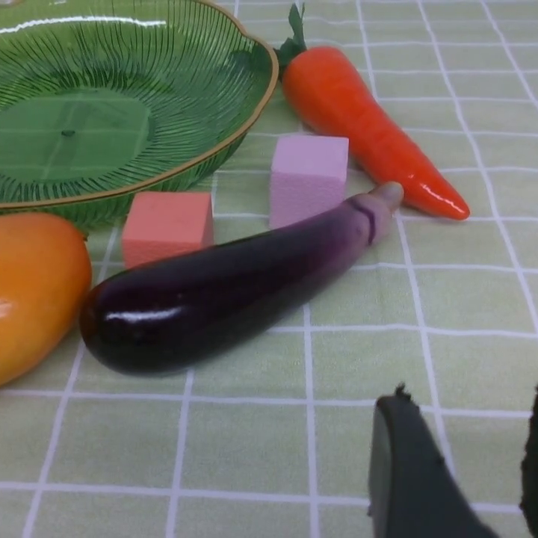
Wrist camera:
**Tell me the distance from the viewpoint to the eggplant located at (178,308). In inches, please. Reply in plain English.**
The eggplant located at (178,308) sits 9.7 in from the camera.

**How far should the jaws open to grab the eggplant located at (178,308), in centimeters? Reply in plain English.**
A grasp on the eggplant located at (178,308) requires a jaw opening of about 3.8 cm.

